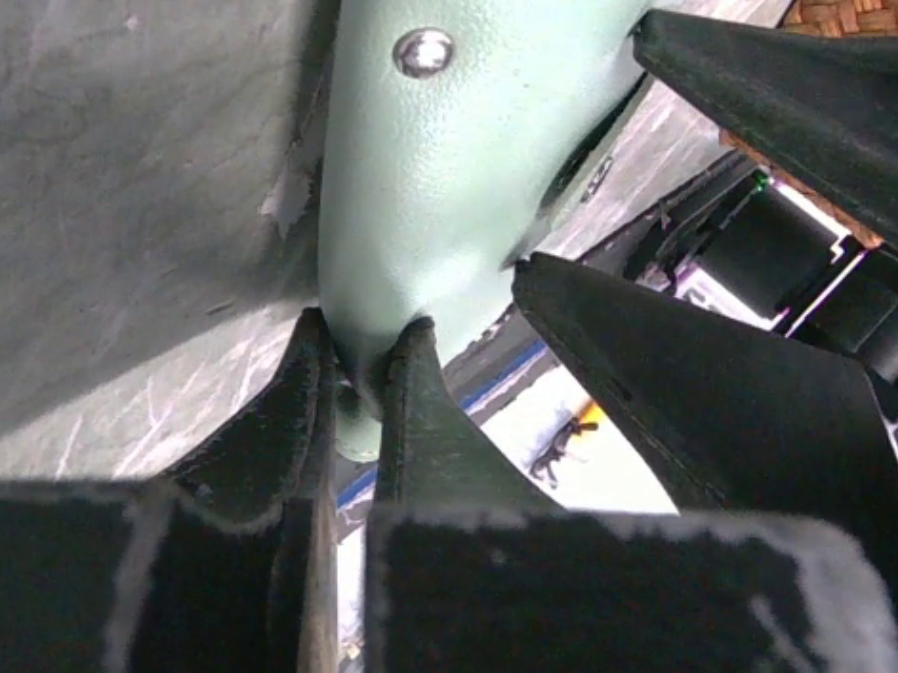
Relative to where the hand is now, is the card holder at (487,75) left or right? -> Right.
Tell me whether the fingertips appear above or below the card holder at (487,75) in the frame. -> Below.
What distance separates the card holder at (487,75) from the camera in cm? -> Roughly 9.9 cm.
